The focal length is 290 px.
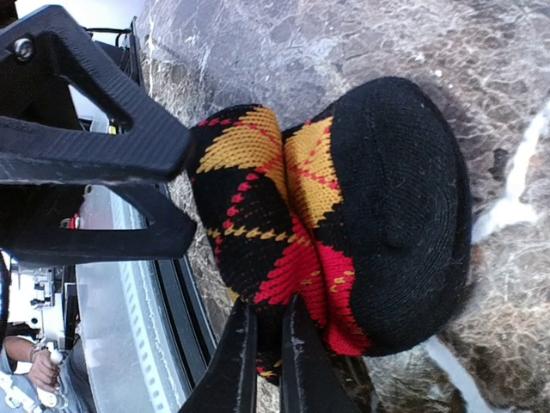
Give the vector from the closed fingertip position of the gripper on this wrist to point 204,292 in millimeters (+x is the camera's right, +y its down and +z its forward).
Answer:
(-34, 16, 71)

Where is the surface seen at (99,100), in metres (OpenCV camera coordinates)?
(-0.046, -0.030, 0.069)

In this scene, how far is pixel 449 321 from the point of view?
0.06 m

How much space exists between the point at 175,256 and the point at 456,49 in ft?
0.36

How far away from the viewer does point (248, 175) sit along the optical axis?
79 mm

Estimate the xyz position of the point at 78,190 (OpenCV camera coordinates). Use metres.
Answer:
(-0.084, -0.007, 0.113)

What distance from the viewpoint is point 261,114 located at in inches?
3.51

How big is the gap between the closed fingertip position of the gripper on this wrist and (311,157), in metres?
0.05

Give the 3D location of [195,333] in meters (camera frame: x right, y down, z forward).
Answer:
(-0.041, 0.073, 0.157)

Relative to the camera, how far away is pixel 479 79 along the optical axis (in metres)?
0.06

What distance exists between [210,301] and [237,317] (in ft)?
0.28

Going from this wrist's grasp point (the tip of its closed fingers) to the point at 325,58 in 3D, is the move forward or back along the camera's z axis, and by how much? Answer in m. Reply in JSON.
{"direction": "forward", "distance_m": 0.025}

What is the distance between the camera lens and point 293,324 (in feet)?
0.21

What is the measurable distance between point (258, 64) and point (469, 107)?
106 mm

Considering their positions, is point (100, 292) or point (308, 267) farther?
point (100, 292)

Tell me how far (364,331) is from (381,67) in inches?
3.25

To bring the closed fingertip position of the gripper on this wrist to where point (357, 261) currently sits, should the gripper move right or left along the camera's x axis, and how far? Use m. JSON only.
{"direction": "right", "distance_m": 0.023}

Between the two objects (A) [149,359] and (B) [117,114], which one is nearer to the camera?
(B) [117,114]

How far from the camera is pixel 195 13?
0.717ft

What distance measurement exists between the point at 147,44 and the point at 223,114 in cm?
33.9

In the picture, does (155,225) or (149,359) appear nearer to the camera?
(155,225)

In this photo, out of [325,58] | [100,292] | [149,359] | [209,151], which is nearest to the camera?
[209,151]

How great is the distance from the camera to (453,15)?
67 millimetres

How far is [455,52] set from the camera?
0.07m

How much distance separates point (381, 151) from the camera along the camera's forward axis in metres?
0.07

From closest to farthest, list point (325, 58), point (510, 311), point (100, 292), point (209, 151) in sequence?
1. point (510, 311)
2. point (209, 151)
3. point (325, 58)
4. point (100, 292)

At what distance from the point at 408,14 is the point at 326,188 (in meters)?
0.07
